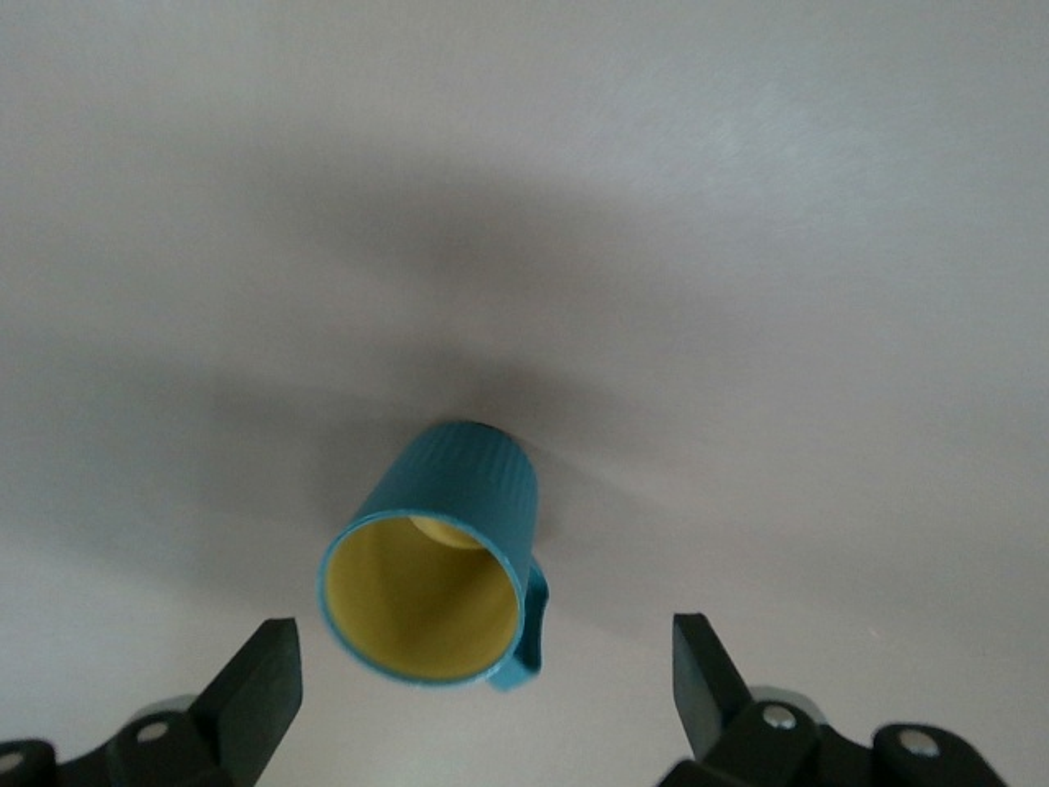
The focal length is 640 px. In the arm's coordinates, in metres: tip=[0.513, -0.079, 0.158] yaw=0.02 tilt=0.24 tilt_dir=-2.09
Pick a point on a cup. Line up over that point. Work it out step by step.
Cup: pixel (431, 582)
Spot straight below the gripper: (541, 422)
Gap right in the picture ≈ -0.048 m
Gap up in the picture ≈ -0.069 m
Picture right, in the arm's axes = (cos(yaw), sin(yaw)) = (cos(0.02), sin(0.02)) = (1.000, 0.020)
Picture up, in the arm's axes = (-sin(yaw), cos(yaw)) = (-0.020, 1.000)
Move = gap right · picture right + gap up · picture up = -0.048 · (1.000, 0.020) + (-0.069) · (-0.020, 1.000) = (-0.047, -0.070) m
Target = tip + move = (0.513, -0.079) + (-0.047, -0.070) = (0.466, -0.149) m
Length of the move = √((-0.047)² + (-0.070)²) = 0.084 m
Lined up before moving (within 0.02 m)? 0.084 ≥ 0.02, so no
